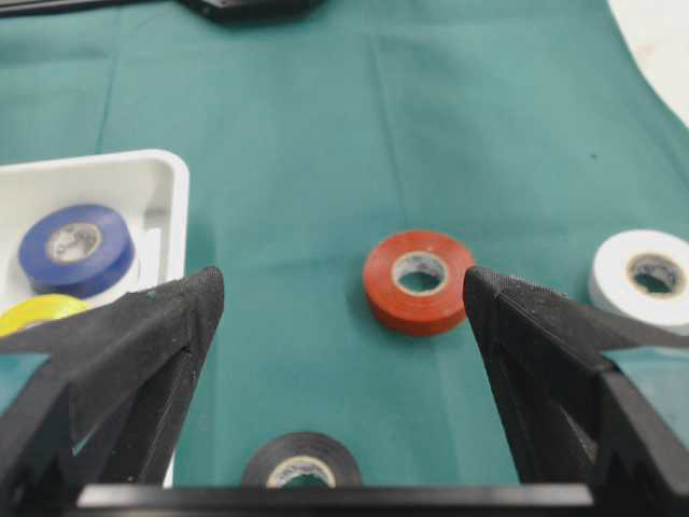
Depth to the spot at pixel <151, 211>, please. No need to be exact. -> Around 0.52 m
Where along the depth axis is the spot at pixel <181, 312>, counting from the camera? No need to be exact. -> Around 0.13 m
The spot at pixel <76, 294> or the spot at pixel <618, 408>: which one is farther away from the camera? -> The spot at pixel <76, 294>
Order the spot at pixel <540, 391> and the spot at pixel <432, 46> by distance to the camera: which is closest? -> The spot at pixel <540, 391>
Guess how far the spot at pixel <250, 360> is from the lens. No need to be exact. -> Around 0.44 m
